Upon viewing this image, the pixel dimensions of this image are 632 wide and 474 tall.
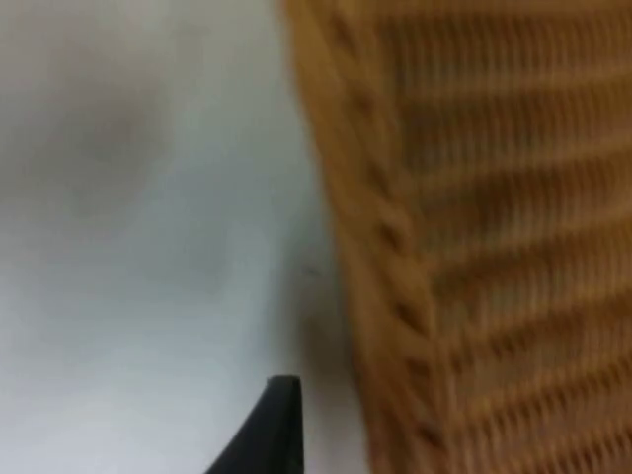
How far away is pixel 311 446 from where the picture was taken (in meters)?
0.173

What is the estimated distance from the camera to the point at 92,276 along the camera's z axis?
144 millimetres

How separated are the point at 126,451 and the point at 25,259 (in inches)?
2.07

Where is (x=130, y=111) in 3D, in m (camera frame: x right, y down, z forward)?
(-0.045, -0.033, 0.147)

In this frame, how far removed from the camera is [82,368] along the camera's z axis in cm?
14.4

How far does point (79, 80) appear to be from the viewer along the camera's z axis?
0.141 metres

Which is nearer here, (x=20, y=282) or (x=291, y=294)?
(x=20, y=282)

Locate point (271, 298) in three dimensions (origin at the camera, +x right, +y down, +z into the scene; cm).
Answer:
(-1.3, 1.4, 16.5)

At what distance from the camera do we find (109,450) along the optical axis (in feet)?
0.485

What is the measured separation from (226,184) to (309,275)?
0.034m

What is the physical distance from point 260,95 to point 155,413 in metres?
0.086

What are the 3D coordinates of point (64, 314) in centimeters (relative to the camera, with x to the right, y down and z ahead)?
(-5.9, 1.5, 14.2)

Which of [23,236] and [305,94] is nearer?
[23,236]

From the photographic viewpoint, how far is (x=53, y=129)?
0.457 feet

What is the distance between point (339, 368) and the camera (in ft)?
0.576

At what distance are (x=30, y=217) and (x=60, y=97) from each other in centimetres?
2.8

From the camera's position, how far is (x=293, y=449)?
132 mm

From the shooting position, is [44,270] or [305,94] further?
[305,94]

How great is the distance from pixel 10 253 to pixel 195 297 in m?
0.043

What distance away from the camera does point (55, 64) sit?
0.456 feet

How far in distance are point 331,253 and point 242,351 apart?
3.7 centimetres
